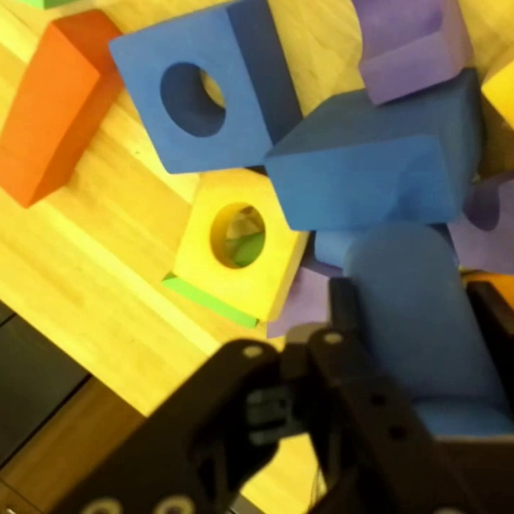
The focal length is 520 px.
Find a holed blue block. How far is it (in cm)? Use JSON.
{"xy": [239, 100], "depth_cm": 24.8}
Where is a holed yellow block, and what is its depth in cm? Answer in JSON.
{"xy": [247, 288], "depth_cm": 28.9}
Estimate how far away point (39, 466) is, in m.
2.114
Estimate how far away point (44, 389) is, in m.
2.128
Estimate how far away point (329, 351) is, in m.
0.121
